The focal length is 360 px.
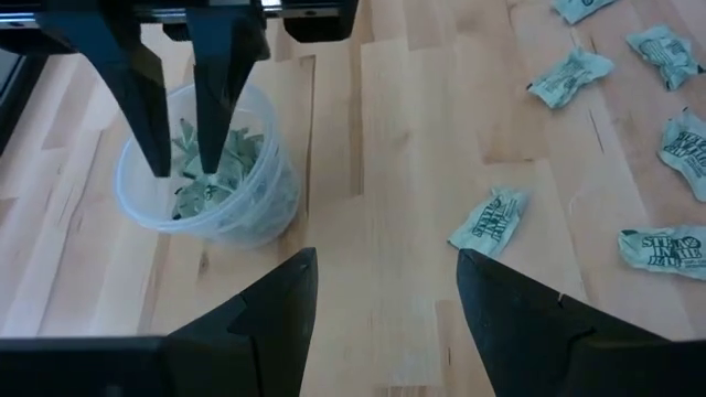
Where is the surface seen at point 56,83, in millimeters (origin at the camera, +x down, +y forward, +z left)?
(-140, 417, 353)

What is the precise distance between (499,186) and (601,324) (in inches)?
7.61

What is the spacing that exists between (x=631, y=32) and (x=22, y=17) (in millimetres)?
382

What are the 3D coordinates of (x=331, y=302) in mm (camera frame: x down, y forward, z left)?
(67, 239, 16)

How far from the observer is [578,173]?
0.773 ft

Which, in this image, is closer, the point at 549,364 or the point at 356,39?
the point at 549,364

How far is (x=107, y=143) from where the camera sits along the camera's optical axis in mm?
354

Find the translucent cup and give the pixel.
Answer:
[210,175]

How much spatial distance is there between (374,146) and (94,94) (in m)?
0.333

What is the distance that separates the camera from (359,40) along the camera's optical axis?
0.333m

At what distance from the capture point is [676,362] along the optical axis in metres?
0.041

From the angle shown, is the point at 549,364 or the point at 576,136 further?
the point at 576,136

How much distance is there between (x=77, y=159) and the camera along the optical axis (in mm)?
355

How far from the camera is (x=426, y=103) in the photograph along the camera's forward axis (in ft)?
0.941

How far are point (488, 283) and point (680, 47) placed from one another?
0.902 feet

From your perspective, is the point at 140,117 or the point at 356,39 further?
the point at 356,39

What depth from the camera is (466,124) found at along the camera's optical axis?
0.887ft

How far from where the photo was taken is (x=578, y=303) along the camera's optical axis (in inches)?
2.77
